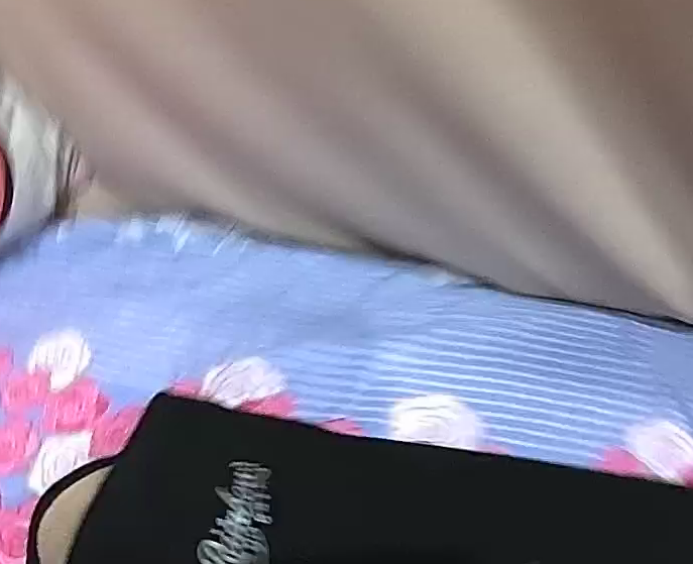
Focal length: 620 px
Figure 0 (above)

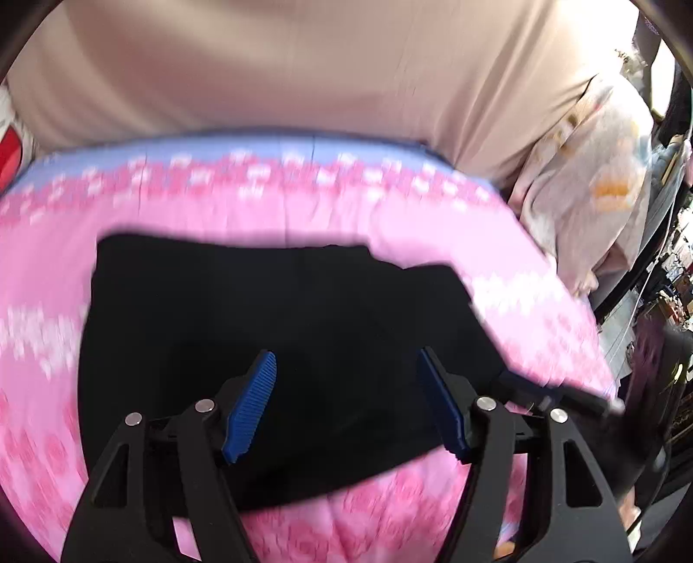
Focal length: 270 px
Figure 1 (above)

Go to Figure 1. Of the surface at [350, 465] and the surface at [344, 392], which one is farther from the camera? The surface at [344, 392] lies farther out.
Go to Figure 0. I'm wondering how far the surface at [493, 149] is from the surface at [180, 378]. Around 176 millimeters, point to point.
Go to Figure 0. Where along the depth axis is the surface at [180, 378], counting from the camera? Roughly 271 millimeters.
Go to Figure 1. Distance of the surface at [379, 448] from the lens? 179 millimeters.
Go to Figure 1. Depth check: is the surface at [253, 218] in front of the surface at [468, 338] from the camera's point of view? Nope.
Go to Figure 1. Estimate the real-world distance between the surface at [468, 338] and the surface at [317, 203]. About 256 millimeters, straight-line.
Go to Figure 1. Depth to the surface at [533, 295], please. The surface at [533, 295] sits about 366 millimeters away.
